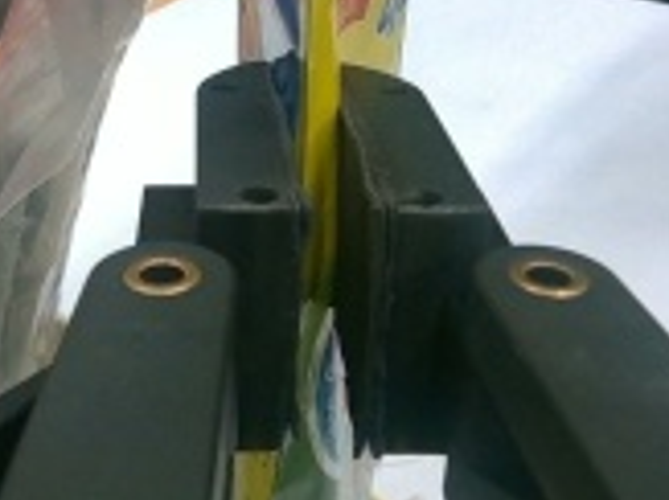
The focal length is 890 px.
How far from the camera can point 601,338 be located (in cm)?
7.0

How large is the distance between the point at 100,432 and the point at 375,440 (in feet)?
0.126

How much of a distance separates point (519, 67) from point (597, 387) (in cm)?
51.9

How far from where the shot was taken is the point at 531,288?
76 mm

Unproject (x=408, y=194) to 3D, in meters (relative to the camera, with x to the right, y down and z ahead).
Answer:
(0.007, -0.005, 0.084)

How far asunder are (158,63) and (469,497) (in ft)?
1.669

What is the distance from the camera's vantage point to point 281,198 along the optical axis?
8.4cm

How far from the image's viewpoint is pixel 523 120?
511 mm

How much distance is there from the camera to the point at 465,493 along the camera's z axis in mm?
87

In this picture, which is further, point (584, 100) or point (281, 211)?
point (584, 100)

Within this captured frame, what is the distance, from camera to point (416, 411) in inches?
3.55

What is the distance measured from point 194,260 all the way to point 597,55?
541 millimetres

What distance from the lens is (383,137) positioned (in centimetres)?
9.5

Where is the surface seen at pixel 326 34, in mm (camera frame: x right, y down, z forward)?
(-1, -24, 98)

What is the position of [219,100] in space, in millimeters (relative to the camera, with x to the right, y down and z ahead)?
(-14, -18, 102)

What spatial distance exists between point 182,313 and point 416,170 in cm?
3.0

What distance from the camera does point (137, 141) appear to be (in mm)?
487

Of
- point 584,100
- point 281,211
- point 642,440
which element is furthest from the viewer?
point 584,100

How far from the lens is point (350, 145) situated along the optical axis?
0.315 ft

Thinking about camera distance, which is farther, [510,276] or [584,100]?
[584,100]

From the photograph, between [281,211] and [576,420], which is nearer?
[576,420]

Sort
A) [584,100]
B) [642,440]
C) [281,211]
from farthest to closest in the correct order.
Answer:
1. [584,100]
2. [281,211]
3. [642,440]

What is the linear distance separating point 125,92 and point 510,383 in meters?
0.491
